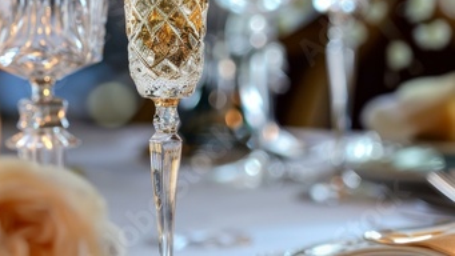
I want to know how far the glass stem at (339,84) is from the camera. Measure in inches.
50.5

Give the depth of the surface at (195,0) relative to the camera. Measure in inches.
36.9

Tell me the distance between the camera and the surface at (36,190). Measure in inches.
34.3

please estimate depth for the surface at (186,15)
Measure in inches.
36.8

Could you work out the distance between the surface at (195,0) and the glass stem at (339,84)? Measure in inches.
14.4

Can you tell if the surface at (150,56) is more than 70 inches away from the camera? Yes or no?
No.

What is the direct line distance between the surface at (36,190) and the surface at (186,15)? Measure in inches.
4.8

